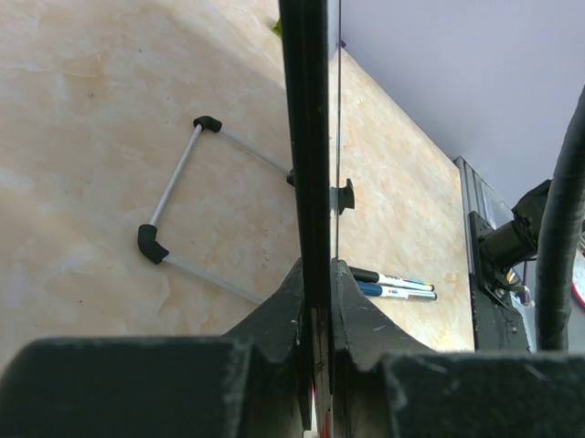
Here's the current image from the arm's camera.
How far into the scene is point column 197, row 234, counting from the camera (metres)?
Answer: About 0.27 m.
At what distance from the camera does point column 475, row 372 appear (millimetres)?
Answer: The camera is 32 mm from point column 475, row 372.
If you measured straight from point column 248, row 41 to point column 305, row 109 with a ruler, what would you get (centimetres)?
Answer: Looks like 47 cm.
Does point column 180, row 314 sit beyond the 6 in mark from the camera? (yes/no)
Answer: Yes
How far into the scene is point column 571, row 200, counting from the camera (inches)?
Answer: Its depth is about 3 in.
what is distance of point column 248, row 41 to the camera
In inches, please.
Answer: It's 19 in away.
